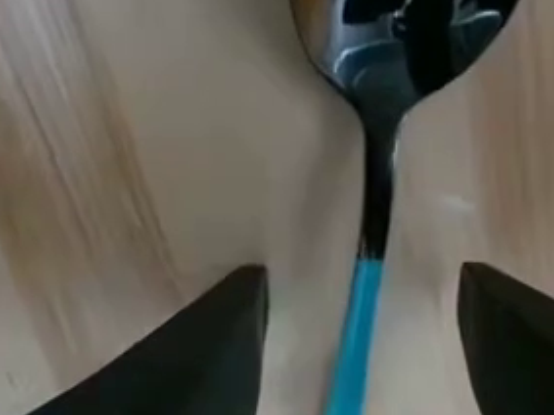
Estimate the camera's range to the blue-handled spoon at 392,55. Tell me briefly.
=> I'd estimate 8.8 centimetres.
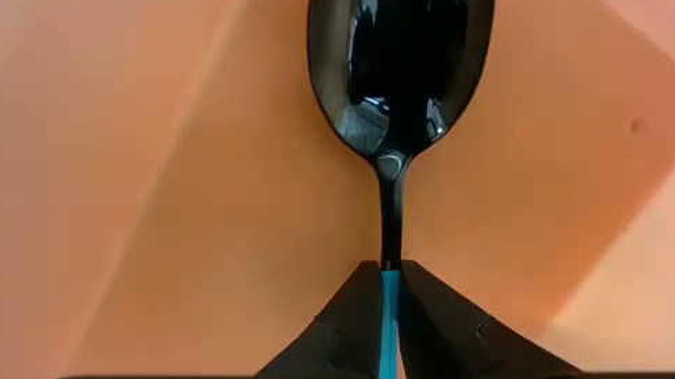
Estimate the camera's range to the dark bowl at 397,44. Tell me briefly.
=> I'd estimate 8.4 centimetres.
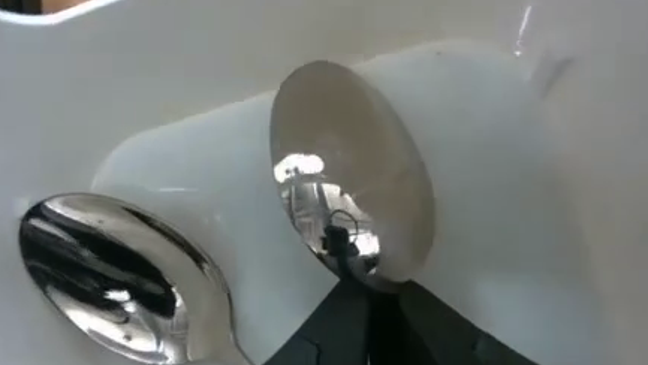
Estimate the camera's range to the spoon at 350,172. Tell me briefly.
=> I'd estimate 9.3 centimetres.
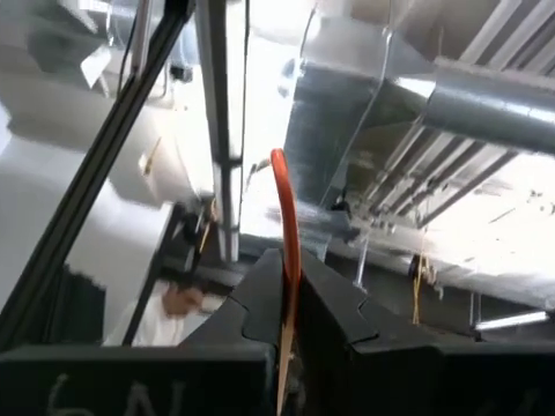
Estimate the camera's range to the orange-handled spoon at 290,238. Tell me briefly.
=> I'd estimate 9.1 centimetres.
